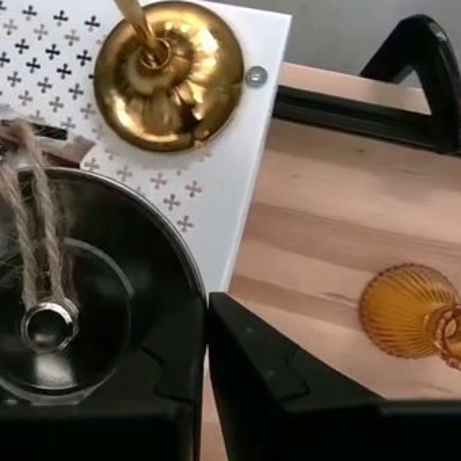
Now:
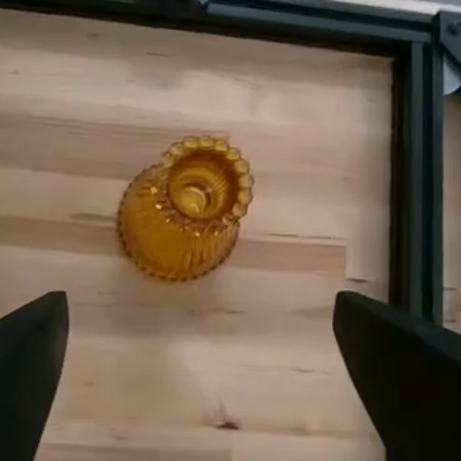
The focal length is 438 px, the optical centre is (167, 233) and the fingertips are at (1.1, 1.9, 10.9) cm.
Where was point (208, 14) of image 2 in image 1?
out of view
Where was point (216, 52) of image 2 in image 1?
out of view
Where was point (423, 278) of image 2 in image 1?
out of view
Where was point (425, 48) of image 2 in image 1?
out of view
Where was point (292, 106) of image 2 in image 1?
out of view
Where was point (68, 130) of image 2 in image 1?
[329, 227]
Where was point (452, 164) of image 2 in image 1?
out of view
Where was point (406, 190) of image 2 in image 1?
out of view
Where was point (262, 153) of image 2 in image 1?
out of view
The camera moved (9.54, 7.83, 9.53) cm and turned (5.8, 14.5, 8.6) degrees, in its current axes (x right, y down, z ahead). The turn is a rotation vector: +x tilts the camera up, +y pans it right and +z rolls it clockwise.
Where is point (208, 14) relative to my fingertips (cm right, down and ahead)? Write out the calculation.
Same point in image 1: out of view, so can't triangulate
Estimated depth ≈ 25.6 cm
Right of the camera = (x - centre x) · depth / focal length = (208 - 167) · 25.6 / 438 = 2.4 cm
Down from the camera = (y - centre y) · depth / focal length = (14 - 233) · 25.6 / 438 = -12.8 cm
Offset = (right, down, depth) - fingertips = (2.4, -12.8, 25.6) - (1.1, 1.9, 10.9) = (1.3, -14.7, 14.7) cm
Is that point where the fingertips would close? no
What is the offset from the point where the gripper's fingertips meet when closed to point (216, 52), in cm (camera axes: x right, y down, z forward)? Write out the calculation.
Same point in image 1: out of view, so can't triangulate
Estimated depth ≈ 27.0 cm
Right of the camera = (x - centre x) · depth / focal length = (216 - 167) · 27.0 / 438 = 3.0 cm
Down from the camera = (y - centre y) · depth / focal length = (52 - 233) · 27.0 / 438 = -11.2 cm
Offset = (right, down, depth) - fingertips = (3.0, -11.2, 27.0) - (1.1, 1.9, 10.9) = (1.9, -13.1, 16.1) cm
Is that point where the fingertips would close? no
